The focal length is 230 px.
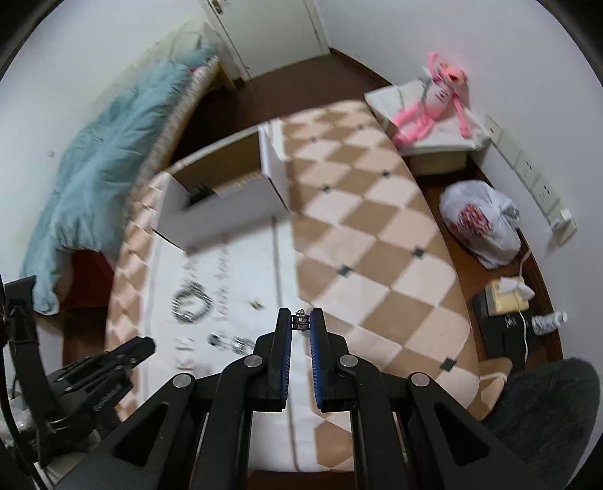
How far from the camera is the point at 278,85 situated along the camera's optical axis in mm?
1531

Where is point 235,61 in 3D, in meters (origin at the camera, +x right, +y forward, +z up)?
(-0.629, 1.613, 1.914)

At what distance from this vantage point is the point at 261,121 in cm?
128.2

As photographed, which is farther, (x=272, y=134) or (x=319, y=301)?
(x=272, y=134)

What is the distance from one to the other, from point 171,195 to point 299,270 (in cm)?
24.4

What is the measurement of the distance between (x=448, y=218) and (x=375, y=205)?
19.15 inches

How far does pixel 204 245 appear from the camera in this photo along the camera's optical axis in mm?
325

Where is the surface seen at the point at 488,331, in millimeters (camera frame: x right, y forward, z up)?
(539, 472, -215)

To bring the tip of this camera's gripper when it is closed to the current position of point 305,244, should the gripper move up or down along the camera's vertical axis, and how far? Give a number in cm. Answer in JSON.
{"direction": "up", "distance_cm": 5.0}

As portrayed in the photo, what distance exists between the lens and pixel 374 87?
116.2cm

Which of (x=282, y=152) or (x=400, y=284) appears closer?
(x=400, y=284)

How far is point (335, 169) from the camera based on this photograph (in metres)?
0.312

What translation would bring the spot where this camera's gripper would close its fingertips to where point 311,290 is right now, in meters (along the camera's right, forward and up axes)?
(0.012, 0.118, 0.000)

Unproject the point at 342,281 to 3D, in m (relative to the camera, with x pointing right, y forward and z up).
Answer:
(0.045, 0.241, -0.026)

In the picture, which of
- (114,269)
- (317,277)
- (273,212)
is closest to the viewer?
(317,277)

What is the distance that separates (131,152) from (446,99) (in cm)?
102.9

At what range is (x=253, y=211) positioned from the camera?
0.289m

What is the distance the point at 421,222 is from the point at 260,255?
0.198 m

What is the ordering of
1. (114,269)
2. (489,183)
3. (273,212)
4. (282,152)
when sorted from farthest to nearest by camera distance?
1. (489,183)
2. (114,269)
3. (282,152)
4. (273,212)

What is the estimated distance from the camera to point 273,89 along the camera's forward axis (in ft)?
4.984

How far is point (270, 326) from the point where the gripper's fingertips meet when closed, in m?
0.125

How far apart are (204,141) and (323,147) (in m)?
1.435

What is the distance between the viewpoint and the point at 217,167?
346 mm

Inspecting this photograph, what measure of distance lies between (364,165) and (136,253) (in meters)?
0.440

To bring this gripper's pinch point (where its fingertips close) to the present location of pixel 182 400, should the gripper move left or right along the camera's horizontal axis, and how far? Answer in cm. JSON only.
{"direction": "left", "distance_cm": 3.5}

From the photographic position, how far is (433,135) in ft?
1.985
